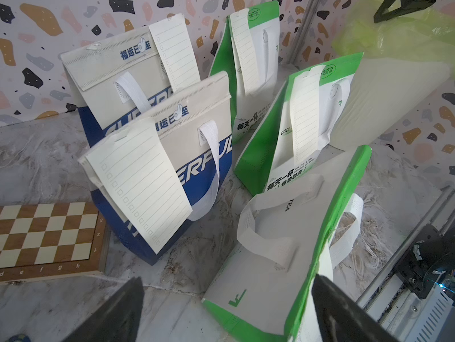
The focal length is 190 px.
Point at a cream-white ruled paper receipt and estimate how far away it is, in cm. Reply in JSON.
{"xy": [130, 163], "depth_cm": 17.9}
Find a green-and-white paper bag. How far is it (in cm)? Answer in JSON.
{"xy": [248, 59], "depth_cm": 40.1}
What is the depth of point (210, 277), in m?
0.360
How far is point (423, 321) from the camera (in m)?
0.387
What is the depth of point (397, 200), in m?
0.541
